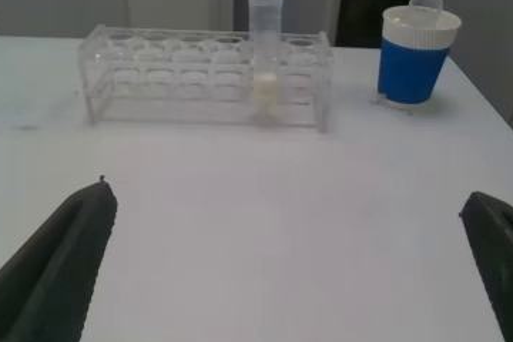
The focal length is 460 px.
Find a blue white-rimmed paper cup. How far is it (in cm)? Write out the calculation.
Location: (416, 46)
Edge pixels: (380, 53), (445, 58)
Apparent span = sqrt((445 - 380)^2 + (58 - 53)^2) = 65 px
Actual span ≈ 6.6 cm
Distance = focal length * actual span / apparent span = 460 * 6.6 / 65 = 46.7 cm
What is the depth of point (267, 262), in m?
0.320
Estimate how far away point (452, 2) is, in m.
1.397
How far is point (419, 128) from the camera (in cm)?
47.1
